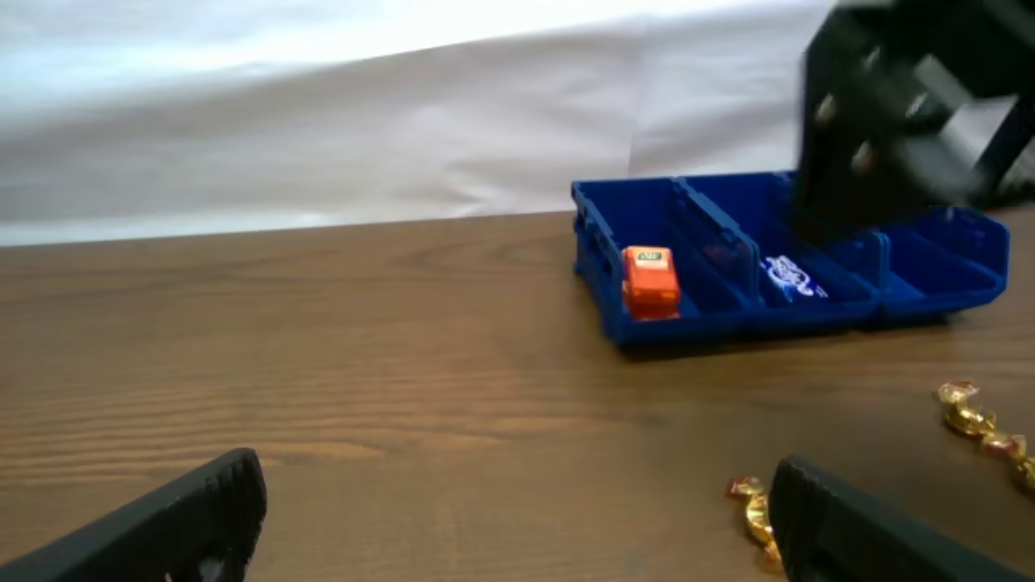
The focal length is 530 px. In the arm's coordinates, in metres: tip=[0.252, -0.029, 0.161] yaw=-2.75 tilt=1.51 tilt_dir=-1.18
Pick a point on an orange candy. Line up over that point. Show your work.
Orange candy: at (647, 280)
Spot straight below the gripper: below the image
Gap right in the image ≈ 0.091 m
Gap up in the image ≈ 0.297 m
Image right, in the arm's axes = (cos(yaw), sin(yaw)) = (cos(-2.75), sin(-2.75)) = (-0.924, -0.382)
Image up, in the arm's axes = (-sin(yaw), cos(yaw)) = (0.382, -0.924)
Move = gap right * image right + gap up * image up = 0.091 * (-0.924, -0.382) + 0.297 * (0.382, -0.924) = (0.029, -0.309) m
Goal = tip + move = (0.252, -0.029) + (0.029, -0.309) = (0.281, -0.338) m
Distance to move = sqrt(0.029^2 + (-0.309)^2) = 0.310 m
Lined up before the move (within 0.02 m)? 0.310 >= 0.02, so no
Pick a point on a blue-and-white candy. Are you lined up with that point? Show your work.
Blue-and-white candy: at (793, 275)
Spot straight below the gripper: below the image
Gap right in the image ≈ 0.222 m
Gap up in the image ≈ 0.336 m
Image right, in the arm's axes = (cos(yaw), sin(yaw)) = (cos(-2.75), sin(-2.75)) = (-0.924, -0.382)
Image up, in the arm's axes = (-sin(yaw), cos(yaw)) = (0.382, -0.924)
Move = gap right * image right + gap up * image up = 0.222 * (-0.924, -0.382) + 0.336 * (0.382, -0.924) = (-0.077, -0.395) m
Goal = tip + move = (0.252, -0.029) + (-0.077, -0.395) = (0.175, -0.424) m
Distance to move = sqrt((-0.077)^2 + (-0.395)^2) = 0.402 m
Lined up (within 0.02 m)? 0.402 >= 0.02, so no
